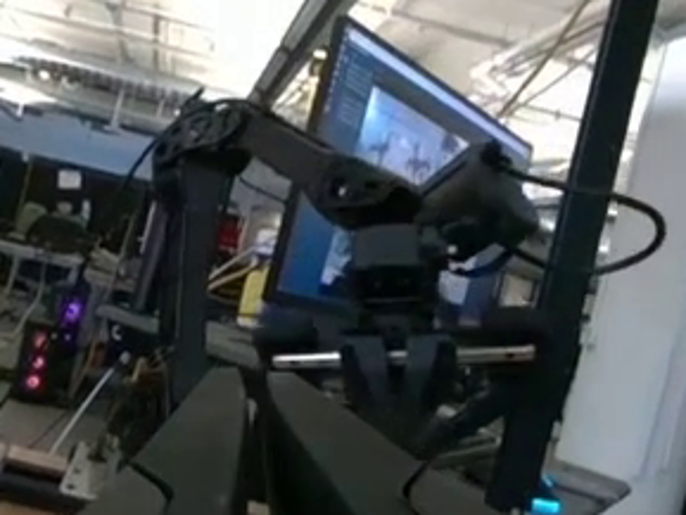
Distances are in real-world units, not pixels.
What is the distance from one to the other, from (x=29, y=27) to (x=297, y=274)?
3925 mm

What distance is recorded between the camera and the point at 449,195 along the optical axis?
529 millimetres

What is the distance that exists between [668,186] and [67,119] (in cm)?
304.6

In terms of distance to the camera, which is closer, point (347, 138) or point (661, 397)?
point (347, 138)

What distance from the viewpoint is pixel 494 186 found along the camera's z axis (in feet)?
1.708

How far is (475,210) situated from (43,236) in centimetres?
392.6

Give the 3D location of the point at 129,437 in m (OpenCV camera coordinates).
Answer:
(-0.207, 0.175, 0.720)

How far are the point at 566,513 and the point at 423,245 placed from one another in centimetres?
56.9

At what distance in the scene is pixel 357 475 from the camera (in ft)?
0.245

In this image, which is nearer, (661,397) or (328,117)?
(328,117)

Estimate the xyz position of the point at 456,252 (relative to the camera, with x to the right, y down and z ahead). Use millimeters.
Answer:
(70, -3, 523)

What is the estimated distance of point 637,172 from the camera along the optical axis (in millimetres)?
3685

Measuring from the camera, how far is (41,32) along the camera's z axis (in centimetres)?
424.1

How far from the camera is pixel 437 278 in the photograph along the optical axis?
1.709 ft

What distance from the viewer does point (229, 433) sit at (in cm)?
8.3

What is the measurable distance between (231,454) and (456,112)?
1.207 m

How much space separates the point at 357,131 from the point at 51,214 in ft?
11.319

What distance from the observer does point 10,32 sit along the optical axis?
13.778ft

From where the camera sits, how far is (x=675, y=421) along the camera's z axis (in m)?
3.518

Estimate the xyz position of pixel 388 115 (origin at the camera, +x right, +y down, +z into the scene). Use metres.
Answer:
(0.055, -0.194, 1.083)
